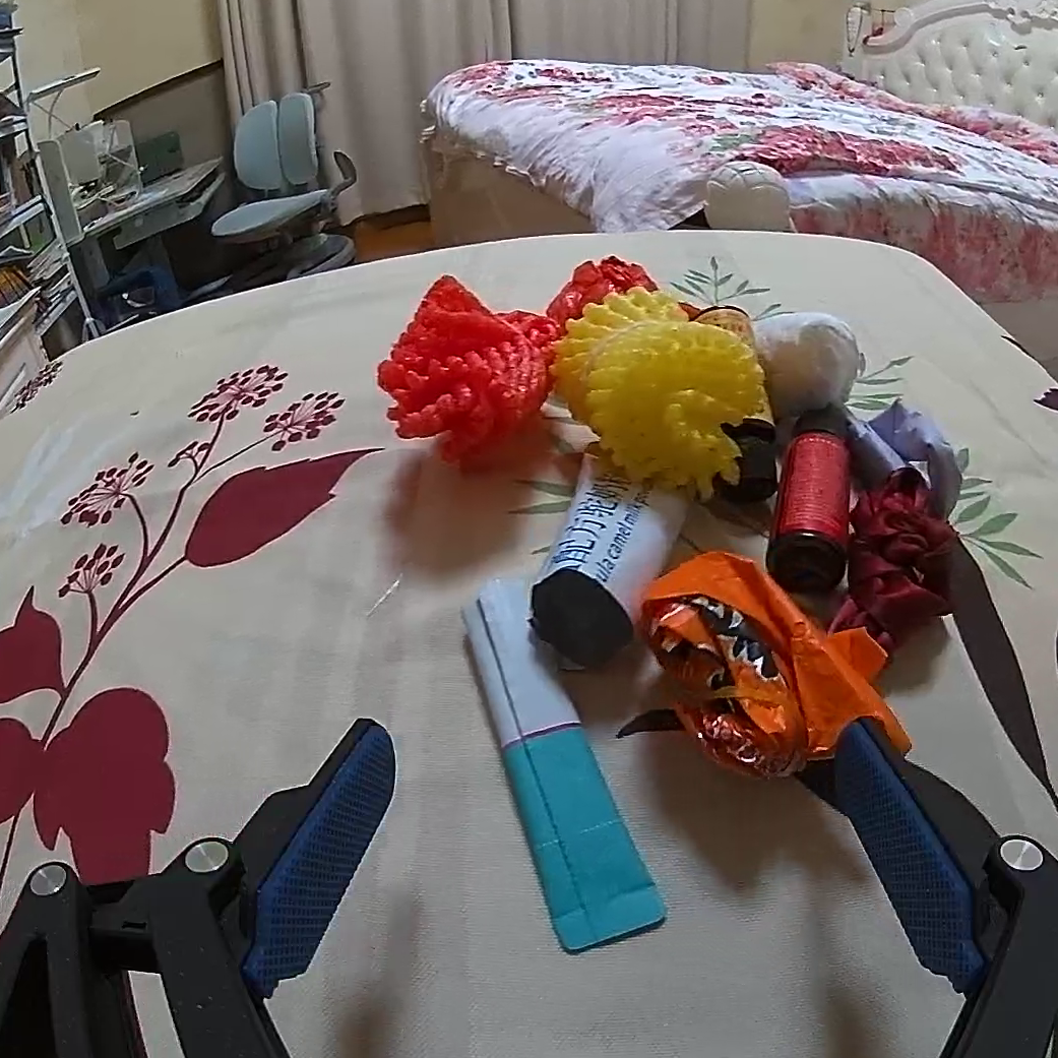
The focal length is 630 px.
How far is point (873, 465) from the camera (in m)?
0.20
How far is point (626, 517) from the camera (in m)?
0.17
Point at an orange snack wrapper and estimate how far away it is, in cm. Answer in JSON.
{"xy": [769, 687], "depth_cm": 12.3}
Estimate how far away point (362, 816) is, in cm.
10.0
